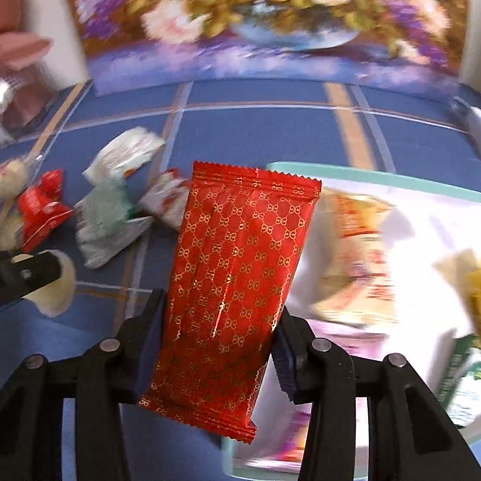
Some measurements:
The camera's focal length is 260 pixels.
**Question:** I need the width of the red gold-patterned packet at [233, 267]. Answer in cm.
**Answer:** 4 cm

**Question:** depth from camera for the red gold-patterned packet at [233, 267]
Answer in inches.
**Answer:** 4 in

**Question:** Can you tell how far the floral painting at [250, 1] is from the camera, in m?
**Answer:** 0.24 m

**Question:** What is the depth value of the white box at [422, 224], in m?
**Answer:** 0.19 m

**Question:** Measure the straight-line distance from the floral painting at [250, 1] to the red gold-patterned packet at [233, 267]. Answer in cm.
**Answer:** 33 cm

